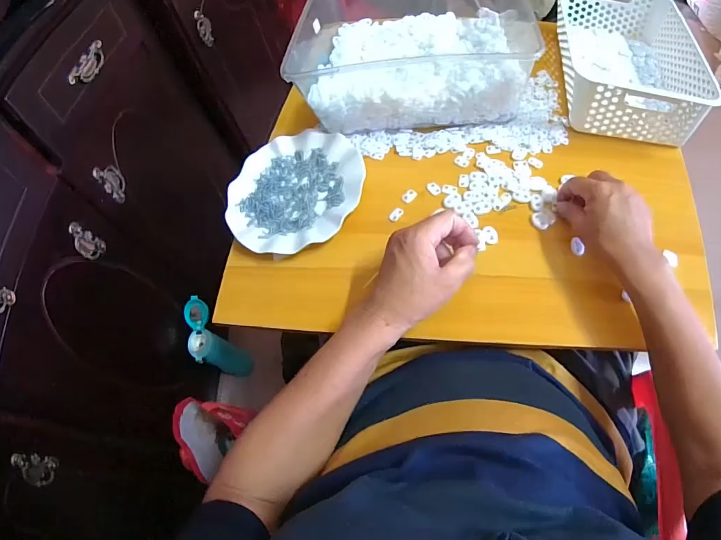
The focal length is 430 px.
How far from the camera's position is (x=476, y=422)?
0.31 metres

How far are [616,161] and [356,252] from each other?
1.152 feet

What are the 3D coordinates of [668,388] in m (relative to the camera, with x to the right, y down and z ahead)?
(0.270, 0.105, 0.300)

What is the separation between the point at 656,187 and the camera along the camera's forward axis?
1.454ft

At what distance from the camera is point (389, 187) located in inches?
20.79

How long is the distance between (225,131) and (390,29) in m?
0.48

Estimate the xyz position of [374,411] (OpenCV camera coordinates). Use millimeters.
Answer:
(11, 139, 410)

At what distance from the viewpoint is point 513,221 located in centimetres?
46.8

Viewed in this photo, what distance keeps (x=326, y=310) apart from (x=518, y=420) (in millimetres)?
242

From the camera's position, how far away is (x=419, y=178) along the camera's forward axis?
524 mm

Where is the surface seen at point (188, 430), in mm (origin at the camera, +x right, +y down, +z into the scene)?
(-357, 303, 767)

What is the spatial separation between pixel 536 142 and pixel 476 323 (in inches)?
10.01

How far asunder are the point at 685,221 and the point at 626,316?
0.17 meters

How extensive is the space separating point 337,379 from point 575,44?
2.074 feet

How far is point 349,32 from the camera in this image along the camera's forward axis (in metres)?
0.62

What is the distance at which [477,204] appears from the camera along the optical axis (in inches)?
19.12

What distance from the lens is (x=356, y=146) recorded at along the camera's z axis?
0.55 m

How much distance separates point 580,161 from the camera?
0.48m
